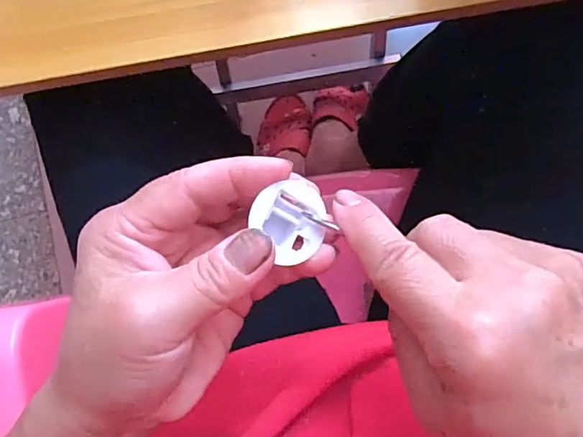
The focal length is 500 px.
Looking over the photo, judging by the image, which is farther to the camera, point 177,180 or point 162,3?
point 162,3

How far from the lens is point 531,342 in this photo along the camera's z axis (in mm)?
149

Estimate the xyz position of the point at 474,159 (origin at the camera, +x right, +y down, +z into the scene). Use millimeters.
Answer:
(161, -52, 450)

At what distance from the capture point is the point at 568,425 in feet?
0.493

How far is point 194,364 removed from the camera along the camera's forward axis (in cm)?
20.3

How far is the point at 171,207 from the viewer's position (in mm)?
188

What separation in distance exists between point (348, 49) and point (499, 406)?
0.739 metres

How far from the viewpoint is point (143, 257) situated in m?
0.187

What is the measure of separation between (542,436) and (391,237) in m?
0.076

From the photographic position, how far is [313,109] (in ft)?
2.468

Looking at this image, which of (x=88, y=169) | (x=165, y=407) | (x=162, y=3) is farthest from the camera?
(x=88, y=169)

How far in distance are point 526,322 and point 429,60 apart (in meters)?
0.378

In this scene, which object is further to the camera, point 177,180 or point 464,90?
point 464,90

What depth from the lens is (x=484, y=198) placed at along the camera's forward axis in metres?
0.444

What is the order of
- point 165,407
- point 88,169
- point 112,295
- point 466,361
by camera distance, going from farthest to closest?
point 88,169 > point 165,407 > point 112,295 > point 466,361

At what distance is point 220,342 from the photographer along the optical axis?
0.690 feet

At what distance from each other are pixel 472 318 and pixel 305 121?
0.618m

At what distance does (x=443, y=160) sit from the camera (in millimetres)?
471

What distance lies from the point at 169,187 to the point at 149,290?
42 mm

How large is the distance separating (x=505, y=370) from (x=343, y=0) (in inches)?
9.52

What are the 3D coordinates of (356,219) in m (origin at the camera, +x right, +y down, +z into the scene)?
(0.025, 0.000, 0.193)

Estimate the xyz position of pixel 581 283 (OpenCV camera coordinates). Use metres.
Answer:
(0.095, 0.021, 0.169)

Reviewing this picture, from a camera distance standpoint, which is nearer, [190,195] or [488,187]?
[190,195]
